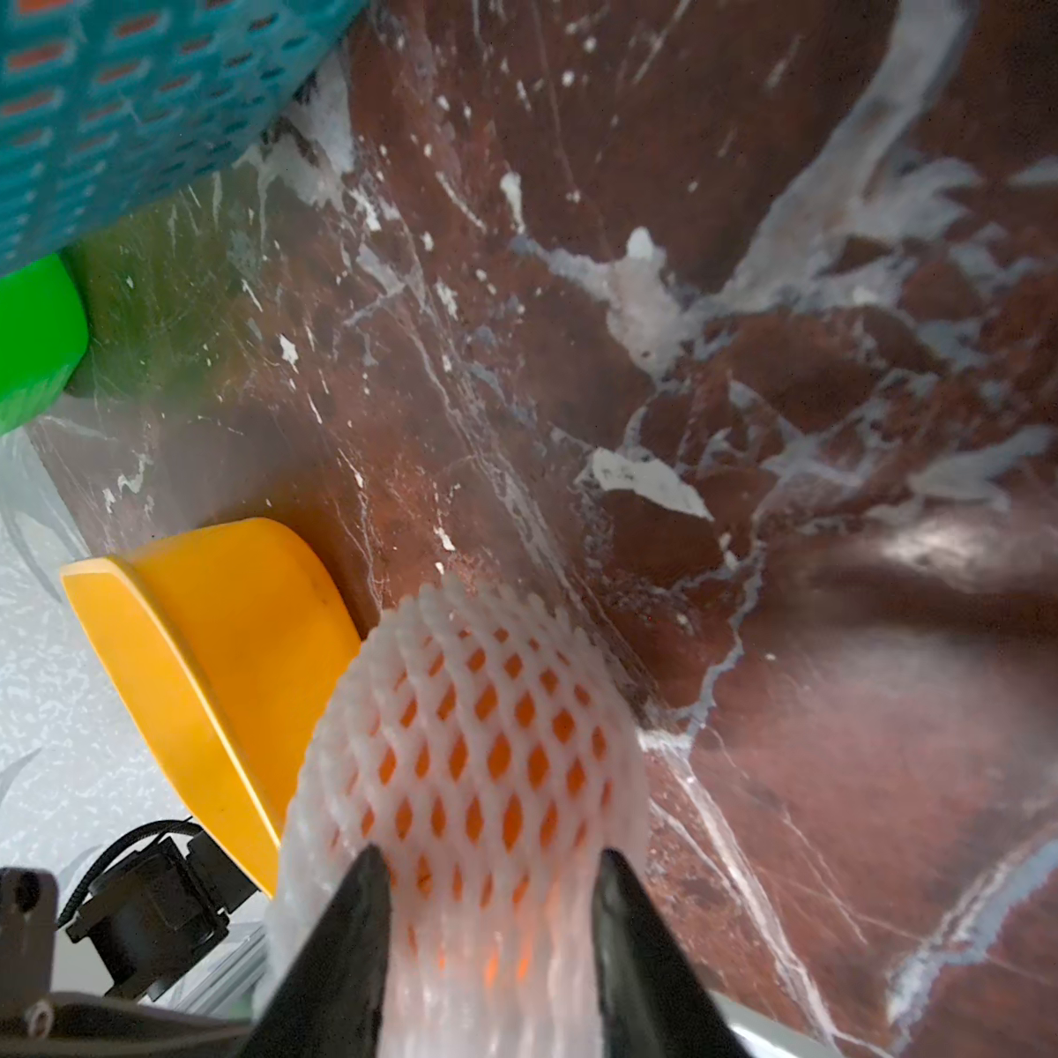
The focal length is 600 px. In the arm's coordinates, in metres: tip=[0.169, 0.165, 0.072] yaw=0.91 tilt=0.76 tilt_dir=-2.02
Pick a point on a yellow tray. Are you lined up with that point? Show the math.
Yellow tray: pixel (218, 626)
Spot straight below the gripper: (497, 861)
Offset right in the picture ≈ -0.135 m
Offset up in the picture ≈ -0.045 m, after correcting for the viewing angle (in raw pixels, the point is above the landing spot)
Picture right, in the arm's axes = (cos(yaw), sin(yaw)) = (cos(0.91), sin(0.91)) = (0.614, 0.790)
Picture up, in the arm's axes = (-sin(yaw), cos(yaw)) = (-0.790, 0.614)
Move = offset right × picture right + offset up × picture up = -0.135 × (0.614, 0.790) + (-0.045) × (-0.790, 0.614) = (-0.047, -0.134) m
Goal = tip + move = (0.169, 0.165) + (-0.047, -0.134) = (0.122, 0.031) m
Length of the move = √((-0.047)² + (-0.134)²) = 0.142 m
Lined up (within 0.02 m)? 0.142 ≥ 0.02, so no
